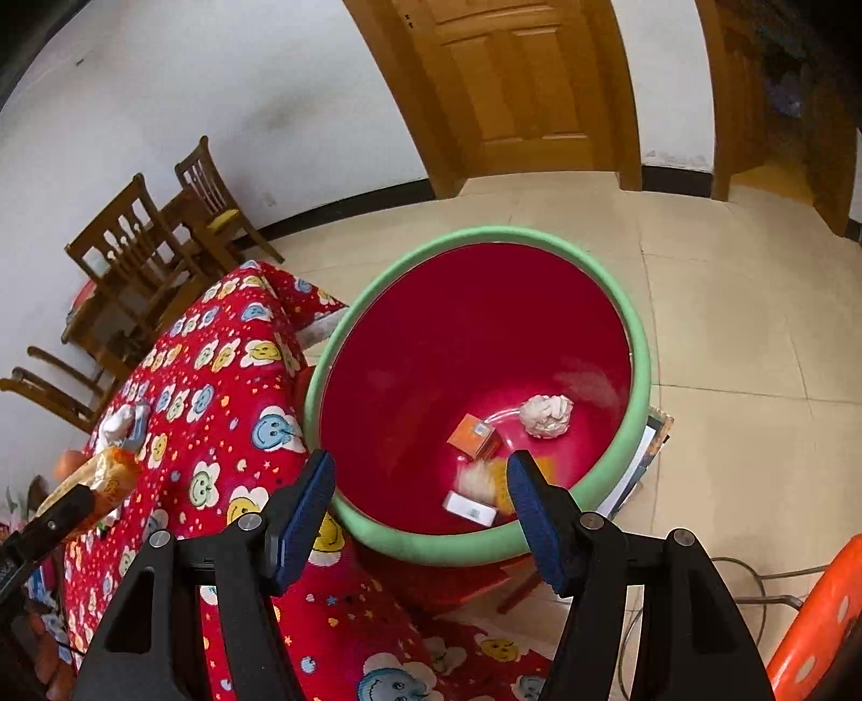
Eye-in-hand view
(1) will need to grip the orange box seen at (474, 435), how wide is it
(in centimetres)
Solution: Somewhere near 6.1 centimetres.
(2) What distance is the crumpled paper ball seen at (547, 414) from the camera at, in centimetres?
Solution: Looks like 35.4 centimetres.
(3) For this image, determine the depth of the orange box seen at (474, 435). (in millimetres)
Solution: Roughly 386 millimetres.
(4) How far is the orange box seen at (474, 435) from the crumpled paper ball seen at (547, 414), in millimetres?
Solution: Straight line: 89 millimetres.
